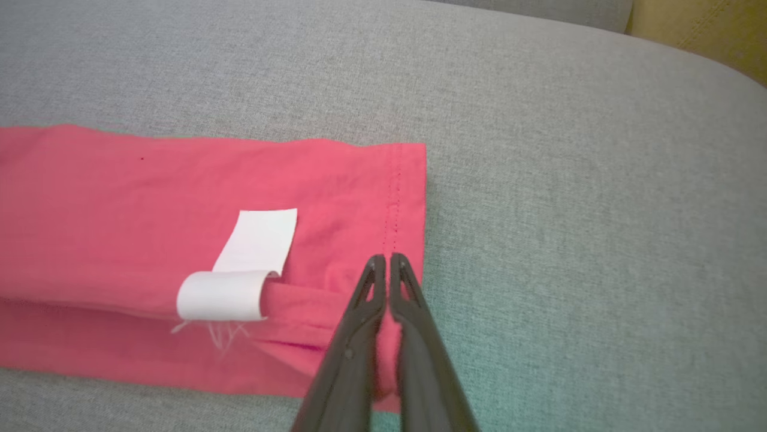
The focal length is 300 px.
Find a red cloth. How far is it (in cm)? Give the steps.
Location: (121, 203)
Edge pixels: (201, 389), (214, 138)
Size in pixels = √((214 - 201)² + (389 - 138)²) = 251 px
Actual size ≈ 12.4 cm
Distance = focal length × actual size / size in pixels = 300 × 12.4 / 251 = 14.8 cm
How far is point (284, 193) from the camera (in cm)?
14.0
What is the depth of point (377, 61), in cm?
19.3
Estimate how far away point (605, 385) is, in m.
0.131
